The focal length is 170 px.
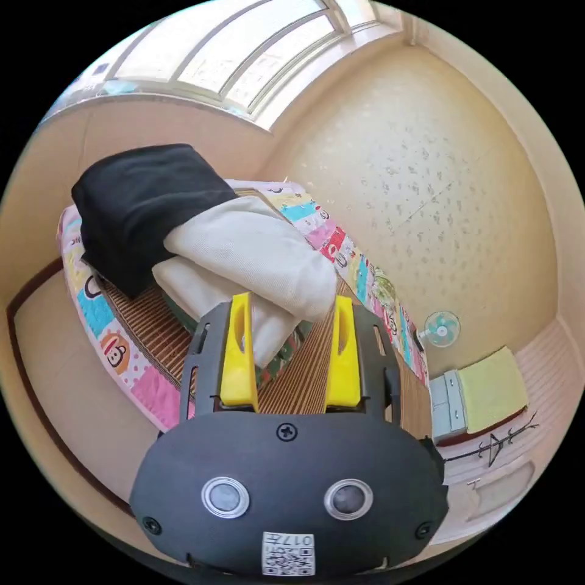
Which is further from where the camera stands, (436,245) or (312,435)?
(436,245)

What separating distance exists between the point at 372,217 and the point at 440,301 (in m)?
1.23

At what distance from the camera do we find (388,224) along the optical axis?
1412 mm

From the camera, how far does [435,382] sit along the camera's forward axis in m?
1.91

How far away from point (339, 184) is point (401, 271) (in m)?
1.08

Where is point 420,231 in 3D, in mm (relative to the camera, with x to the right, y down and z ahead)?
(1204, -649, 1313)

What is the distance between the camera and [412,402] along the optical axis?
0.93 meters

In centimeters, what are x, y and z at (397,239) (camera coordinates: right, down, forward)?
(99.1, -58.8, 144.5)

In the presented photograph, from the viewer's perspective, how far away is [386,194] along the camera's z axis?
1.29 m

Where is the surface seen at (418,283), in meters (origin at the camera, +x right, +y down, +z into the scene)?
(1.323, -0.170, 1.556)

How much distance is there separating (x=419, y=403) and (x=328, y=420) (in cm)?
157.6

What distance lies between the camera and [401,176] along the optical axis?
1.14m

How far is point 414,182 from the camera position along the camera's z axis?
112.1cm

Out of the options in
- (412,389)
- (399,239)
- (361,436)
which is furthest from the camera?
(399,239)

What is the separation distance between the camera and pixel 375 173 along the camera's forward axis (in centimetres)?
122.7

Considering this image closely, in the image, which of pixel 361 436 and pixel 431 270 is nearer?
pixel 361 436

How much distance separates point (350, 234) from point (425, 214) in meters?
0.78

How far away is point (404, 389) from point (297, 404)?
0.94 metres

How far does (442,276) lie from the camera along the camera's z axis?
1411 mm

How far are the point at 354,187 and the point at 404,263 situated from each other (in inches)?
35.32

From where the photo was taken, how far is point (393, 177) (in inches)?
46.50

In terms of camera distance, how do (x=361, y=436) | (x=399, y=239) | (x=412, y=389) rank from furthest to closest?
1. (x=399, y=239)
2. (x=412, y=389)
3. (x=361, y=436)

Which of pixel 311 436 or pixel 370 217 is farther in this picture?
pixel 370 217
